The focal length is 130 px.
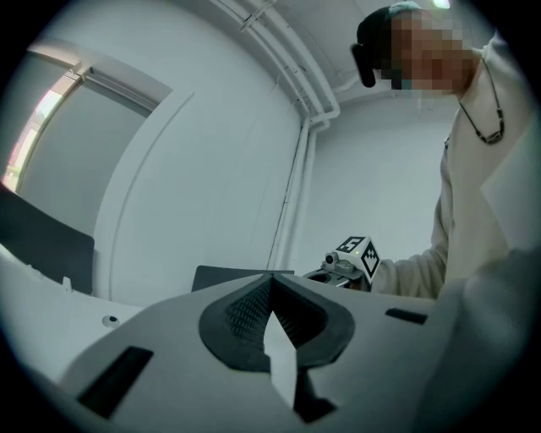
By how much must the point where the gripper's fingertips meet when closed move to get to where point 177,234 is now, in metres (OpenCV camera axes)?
(-0.452, 0.048, 0.416)

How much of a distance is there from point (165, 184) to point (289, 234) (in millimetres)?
957

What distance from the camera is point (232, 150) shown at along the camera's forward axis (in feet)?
2.407

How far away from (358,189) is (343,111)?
1407 millimetres

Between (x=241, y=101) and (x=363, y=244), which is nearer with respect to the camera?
(x=363, y=244)

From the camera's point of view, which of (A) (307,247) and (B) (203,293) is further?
(A) (307,247)

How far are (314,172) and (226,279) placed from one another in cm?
132.6

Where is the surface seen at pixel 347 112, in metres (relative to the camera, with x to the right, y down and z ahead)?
(1.097, -1.444, 1.388)

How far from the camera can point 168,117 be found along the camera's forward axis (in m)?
0.428

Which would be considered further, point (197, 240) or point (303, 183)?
point (303, 183)

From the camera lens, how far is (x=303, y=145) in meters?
1.284

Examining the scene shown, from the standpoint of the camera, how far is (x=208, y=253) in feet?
2.096

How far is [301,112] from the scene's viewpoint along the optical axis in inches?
54.25

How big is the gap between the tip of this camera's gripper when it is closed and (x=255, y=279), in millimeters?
26

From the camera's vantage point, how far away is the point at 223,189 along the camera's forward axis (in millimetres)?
706

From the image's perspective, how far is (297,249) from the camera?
1105 millimetres

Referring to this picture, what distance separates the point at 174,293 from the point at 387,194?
1.583 metres

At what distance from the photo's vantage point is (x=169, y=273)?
0.484 m

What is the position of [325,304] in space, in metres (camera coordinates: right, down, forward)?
(0.028, 0.048, 0.056)

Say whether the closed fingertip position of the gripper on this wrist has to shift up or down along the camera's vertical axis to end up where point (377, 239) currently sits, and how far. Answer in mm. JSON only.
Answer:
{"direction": "down", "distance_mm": 145}

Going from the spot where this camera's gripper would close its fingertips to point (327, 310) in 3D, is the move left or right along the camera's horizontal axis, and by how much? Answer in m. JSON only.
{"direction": "right", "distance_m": 0.020}

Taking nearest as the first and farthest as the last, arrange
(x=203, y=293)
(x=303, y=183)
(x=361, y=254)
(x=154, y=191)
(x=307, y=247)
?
(x=203, y=293) < (x=361, y=254) < (x=154, y=191) < (x=307, y=247) < (x=303, y=183)

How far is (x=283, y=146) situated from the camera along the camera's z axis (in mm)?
1123

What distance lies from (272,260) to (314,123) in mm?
1714

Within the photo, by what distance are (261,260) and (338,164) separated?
3.988 feet

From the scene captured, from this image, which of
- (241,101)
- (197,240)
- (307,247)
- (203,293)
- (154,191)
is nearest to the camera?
(203,293)

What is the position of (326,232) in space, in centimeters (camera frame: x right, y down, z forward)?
(48.2, 16.4, 105.5)
